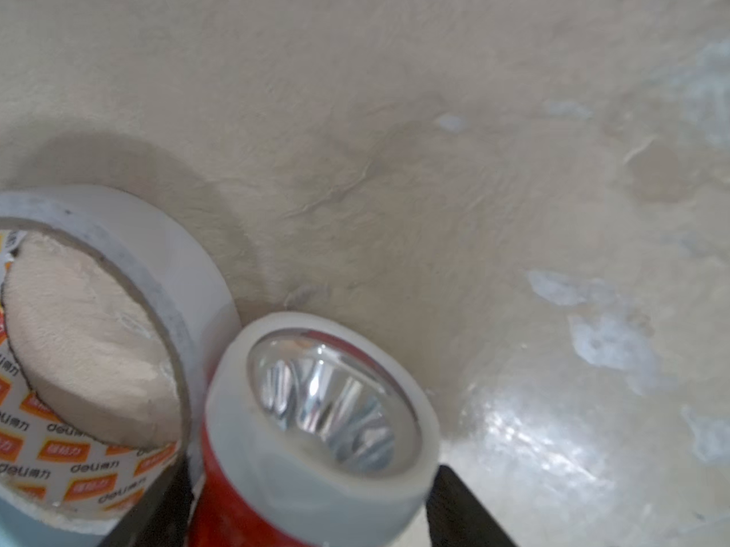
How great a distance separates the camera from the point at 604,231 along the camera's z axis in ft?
0.30

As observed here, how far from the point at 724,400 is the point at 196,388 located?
122mm

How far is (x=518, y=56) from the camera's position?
0.08 meters

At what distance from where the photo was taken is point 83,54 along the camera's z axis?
0.285ft

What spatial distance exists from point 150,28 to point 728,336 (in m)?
0.15

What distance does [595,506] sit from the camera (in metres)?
0.11

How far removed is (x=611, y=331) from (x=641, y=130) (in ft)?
0.14

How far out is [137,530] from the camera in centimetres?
6.6

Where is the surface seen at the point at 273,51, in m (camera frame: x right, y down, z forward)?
(-0.021, -0.048, 0.085)

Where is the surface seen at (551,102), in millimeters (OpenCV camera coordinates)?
(38, -34, 86)

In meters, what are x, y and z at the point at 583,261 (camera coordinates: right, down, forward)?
(0.049, -0.003, 0.095)

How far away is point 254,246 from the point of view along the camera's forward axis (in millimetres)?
97

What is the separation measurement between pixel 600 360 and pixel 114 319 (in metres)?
0.13

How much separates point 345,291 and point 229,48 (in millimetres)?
61

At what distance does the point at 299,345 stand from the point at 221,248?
0.03 metres

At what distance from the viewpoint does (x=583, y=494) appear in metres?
0.11

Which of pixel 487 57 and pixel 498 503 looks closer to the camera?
pixel 487 57

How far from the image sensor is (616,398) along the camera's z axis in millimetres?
102

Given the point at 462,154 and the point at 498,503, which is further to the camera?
the point at 498,503

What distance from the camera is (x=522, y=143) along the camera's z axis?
3.49 inches
